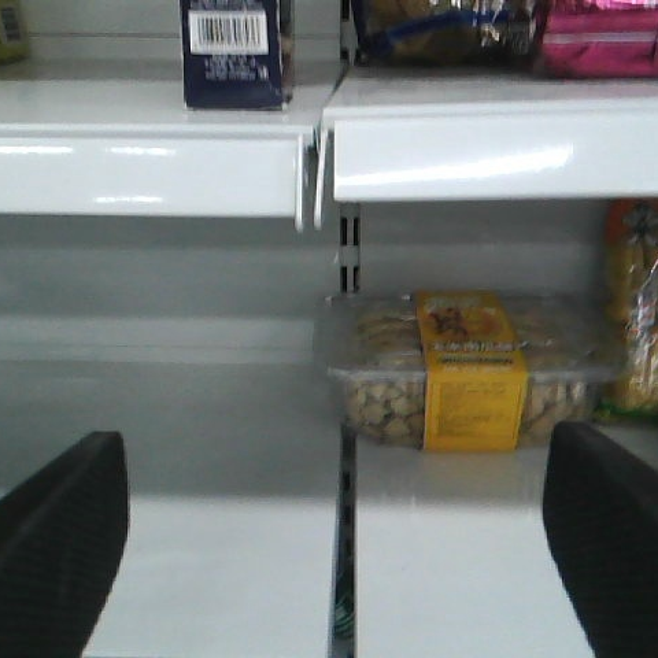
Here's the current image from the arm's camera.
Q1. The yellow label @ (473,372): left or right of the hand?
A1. My answer: right.

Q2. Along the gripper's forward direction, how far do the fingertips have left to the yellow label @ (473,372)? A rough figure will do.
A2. About 14 inches along the axis.

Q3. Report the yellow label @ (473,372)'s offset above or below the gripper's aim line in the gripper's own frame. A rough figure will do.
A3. Move 6 inches down.

